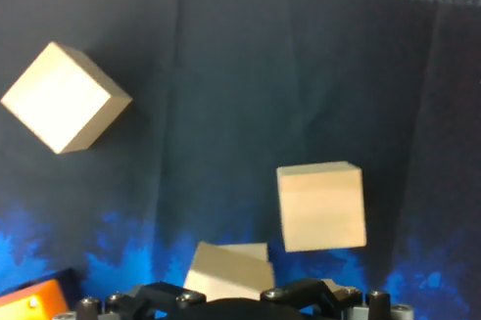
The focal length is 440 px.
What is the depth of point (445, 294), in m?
0.403
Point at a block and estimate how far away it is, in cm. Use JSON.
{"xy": [65, 99], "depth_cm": 33.7}
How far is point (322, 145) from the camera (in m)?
0.393
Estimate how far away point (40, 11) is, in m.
0.388
